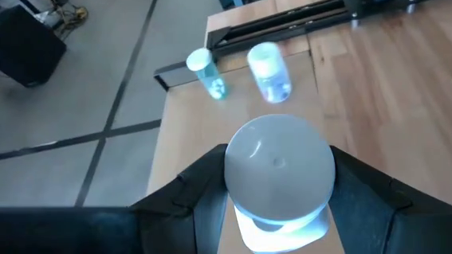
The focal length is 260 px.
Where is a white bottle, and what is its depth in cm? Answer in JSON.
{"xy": [269, 71], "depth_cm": 25.2}
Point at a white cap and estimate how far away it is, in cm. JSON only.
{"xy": [278, 165], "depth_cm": 8.9}
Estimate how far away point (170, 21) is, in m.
2.535
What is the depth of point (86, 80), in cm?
237.7
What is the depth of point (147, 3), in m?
2.956
